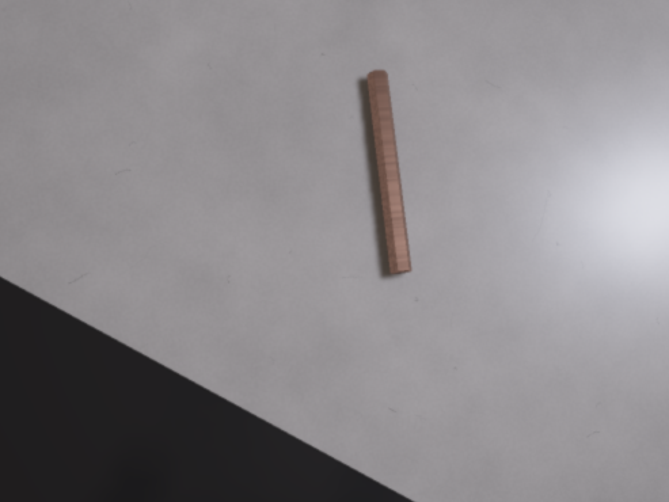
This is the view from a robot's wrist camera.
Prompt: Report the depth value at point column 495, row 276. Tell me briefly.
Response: About 9.3 inches from the camera.

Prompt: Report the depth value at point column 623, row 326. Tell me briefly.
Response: About 9.5 inches from the camera.

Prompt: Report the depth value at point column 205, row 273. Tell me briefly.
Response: About 8.8 inches from the camera.

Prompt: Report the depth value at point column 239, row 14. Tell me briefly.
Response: About 9.3 inches from the camera.

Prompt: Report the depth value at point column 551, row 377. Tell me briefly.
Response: About 9.2 inches from the camera.

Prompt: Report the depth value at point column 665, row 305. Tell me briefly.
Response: About 9.6 inches from the camera.

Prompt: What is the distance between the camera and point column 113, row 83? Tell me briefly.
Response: I'd estimate 8.9 inches.

